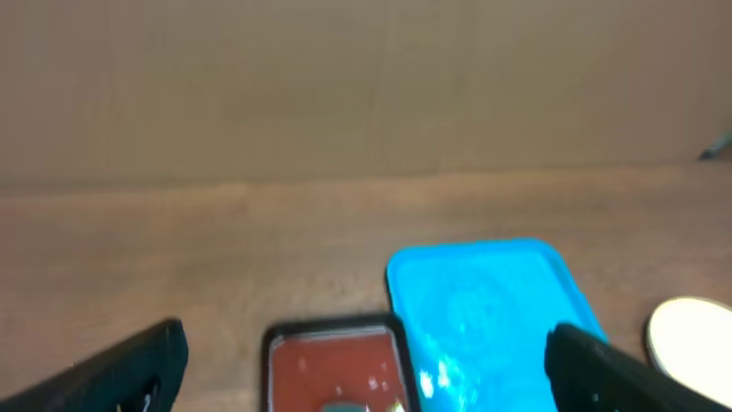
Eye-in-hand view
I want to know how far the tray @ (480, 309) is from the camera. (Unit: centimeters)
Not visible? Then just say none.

Roughly 56.7 centimeters

